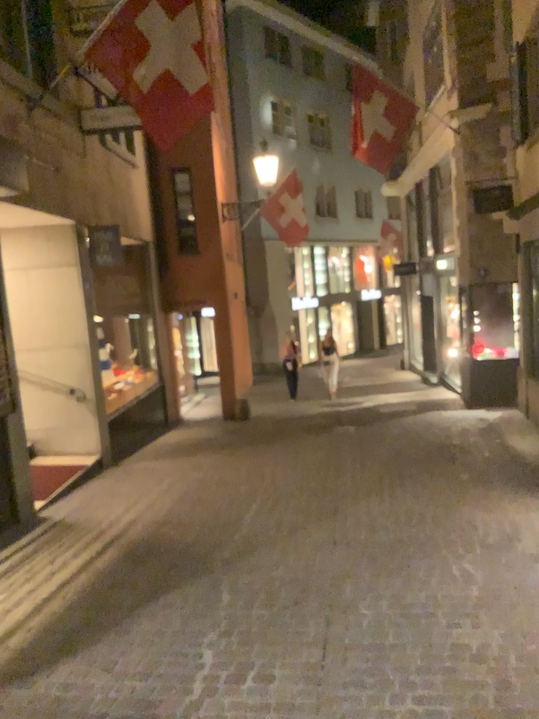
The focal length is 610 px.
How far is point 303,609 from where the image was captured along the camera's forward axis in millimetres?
3410

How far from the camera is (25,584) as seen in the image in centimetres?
398

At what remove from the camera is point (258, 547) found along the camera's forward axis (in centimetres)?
447

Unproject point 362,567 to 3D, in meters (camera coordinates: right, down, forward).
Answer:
(0.61, 1.41, 3.95)

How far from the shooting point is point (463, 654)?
2.85 metres

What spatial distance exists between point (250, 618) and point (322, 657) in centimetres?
59

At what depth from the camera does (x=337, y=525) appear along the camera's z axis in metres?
4.85

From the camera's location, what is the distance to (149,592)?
12.4 feet

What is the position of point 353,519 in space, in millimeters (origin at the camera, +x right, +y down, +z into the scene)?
(697, 1371, 4949)

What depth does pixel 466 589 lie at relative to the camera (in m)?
3.52

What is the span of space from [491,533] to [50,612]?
9.87 ft

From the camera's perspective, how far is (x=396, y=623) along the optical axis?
3.17 meters

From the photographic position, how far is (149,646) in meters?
3.11

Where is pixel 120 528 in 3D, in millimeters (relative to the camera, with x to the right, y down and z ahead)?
(-1210, 1446, 4969)
